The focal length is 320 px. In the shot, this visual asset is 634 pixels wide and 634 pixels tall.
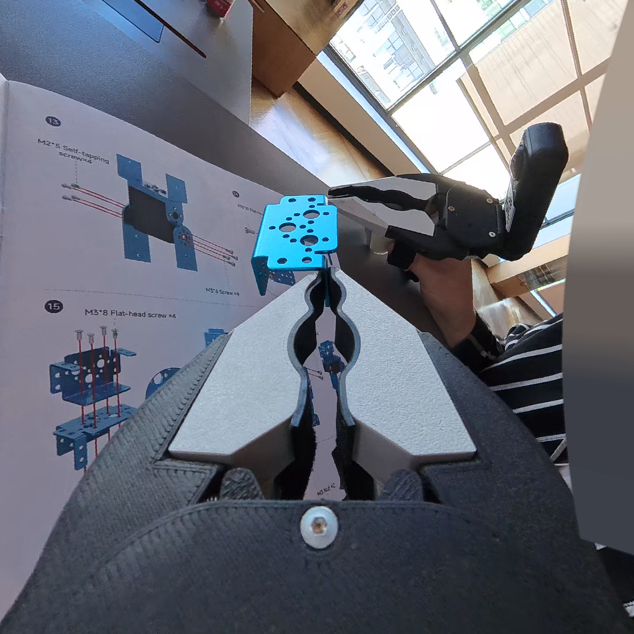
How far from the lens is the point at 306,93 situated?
291.1cm

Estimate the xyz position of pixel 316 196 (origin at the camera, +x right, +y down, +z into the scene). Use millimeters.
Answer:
(0, -62, 162)

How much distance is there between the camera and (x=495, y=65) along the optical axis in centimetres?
292.5

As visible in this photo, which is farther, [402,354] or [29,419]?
[29,419]

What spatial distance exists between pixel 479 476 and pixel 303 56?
2.845 m

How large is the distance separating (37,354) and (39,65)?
0.460 feet

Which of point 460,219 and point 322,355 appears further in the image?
point 460,219

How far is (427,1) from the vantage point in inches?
97.79

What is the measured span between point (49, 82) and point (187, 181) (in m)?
0.069

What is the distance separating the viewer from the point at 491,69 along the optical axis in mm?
2958

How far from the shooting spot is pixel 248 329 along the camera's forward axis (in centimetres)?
9.9

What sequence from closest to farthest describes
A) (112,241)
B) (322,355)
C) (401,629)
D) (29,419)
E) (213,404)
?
(401,629) → (213,404) → (29,419) → (112,241) → (322,355)

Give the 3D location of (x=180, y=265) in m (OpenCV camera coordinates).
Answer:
(-0.070, -0.027, 0.167)

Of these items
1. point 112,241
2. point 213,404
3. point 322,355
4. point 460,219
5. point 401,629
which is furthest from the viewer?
point 460,219

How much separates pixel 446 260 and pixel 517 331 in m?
0.244

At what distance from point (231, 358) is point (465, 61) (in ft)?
12.995

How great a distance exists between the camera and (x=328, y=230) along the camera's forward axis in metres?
0.145

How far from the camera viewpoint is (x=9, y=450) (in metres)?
0.103

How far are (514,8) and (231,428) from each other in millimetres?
3951

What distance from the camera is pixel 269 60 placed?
222.4 centimetres

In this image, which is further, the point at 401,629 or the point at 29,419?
the point at 29,419

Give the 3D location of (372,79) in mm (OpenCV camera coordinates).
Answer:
(536, -2314, 3023)

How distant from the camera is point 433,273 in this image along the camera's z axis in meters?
0.319
